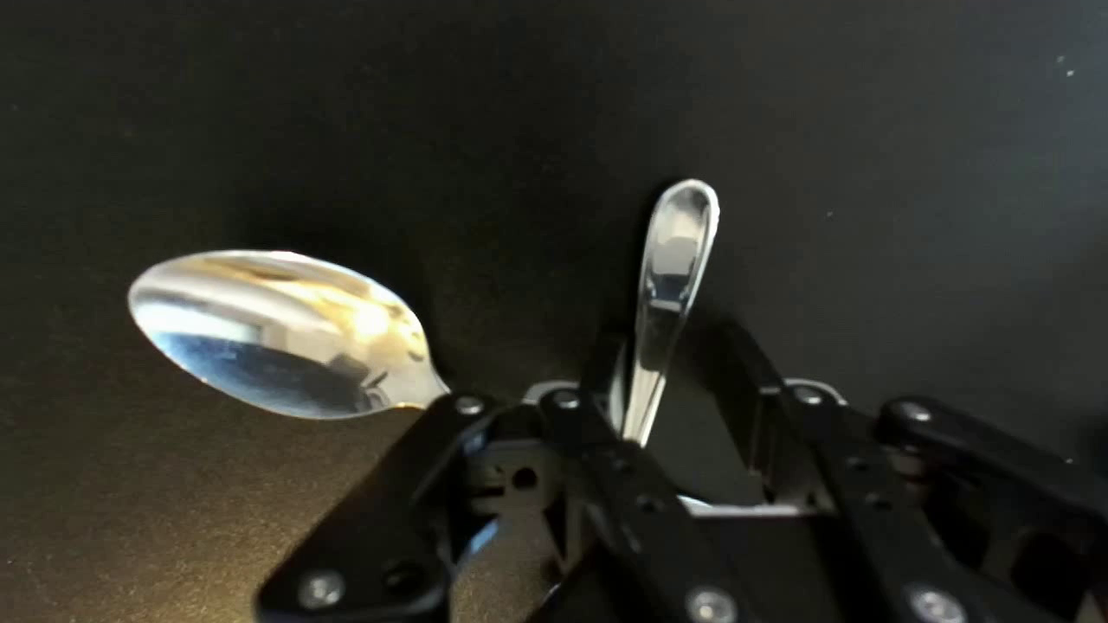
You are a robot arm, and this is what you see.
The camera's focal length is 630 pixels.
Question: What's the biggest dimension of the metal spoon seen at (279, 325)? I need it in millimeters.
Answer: Approximately 67 millimeters.

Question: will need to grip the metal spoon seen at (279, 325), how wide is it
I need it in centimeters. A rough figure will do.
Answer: 4 centimeters, roughly.

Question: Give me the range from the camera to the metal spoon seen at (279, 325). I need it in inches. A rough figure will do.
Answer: 5 inches.

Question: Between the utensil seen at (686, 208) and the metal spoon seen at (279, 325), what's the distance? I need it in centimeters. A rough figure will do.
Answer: I get 10 centimeters.

